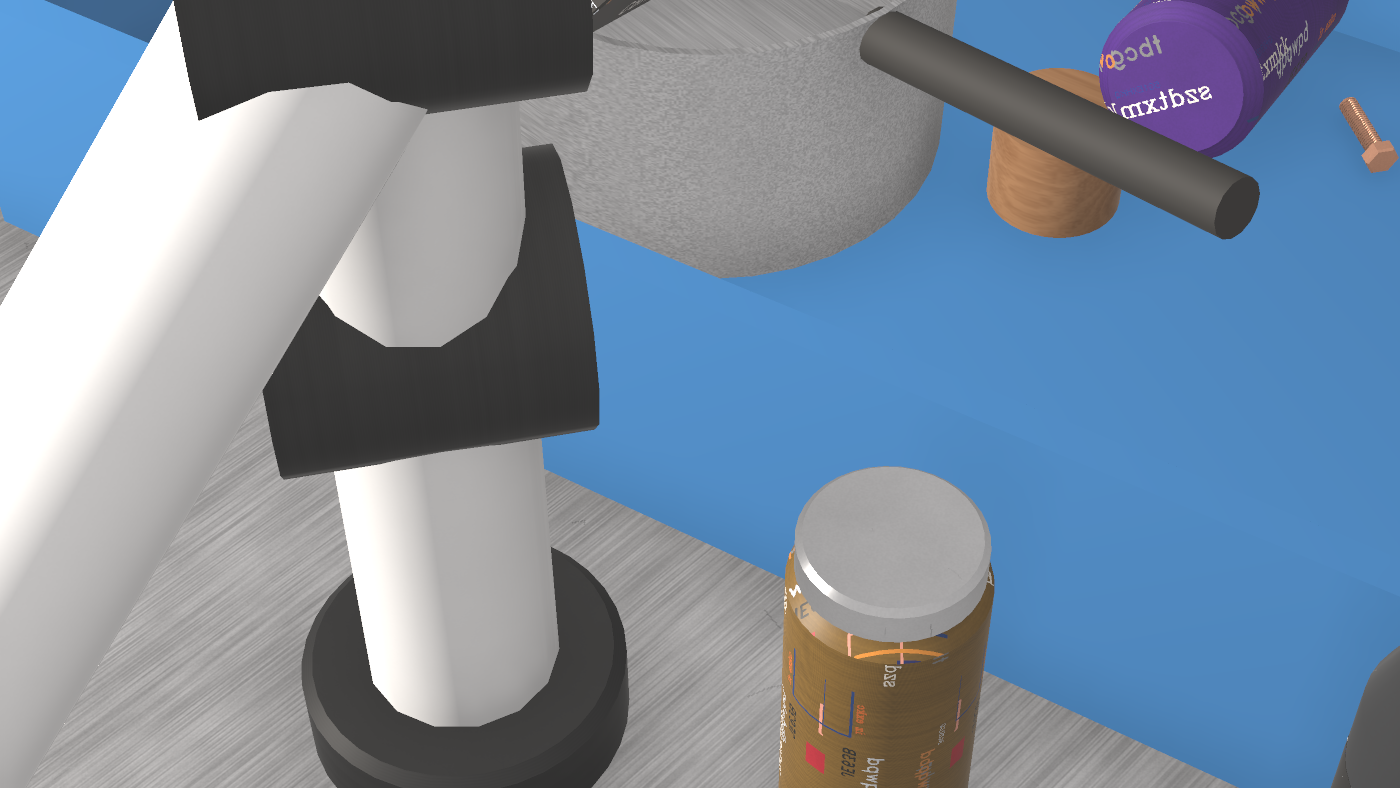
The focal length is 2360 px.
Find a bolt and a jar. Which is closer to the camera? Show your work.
Bolt: pixel (1368, 137), depth ≈ 97.2 cm
Jar: pixel (884, 633), depth ≈ 66.0 cm
Compare the depths: 66.0 < 97.2
Answer: jar
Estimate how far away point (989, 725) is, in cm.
78.9
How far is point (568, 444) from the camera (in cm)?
84.9
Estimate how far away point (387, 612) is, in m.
0.713
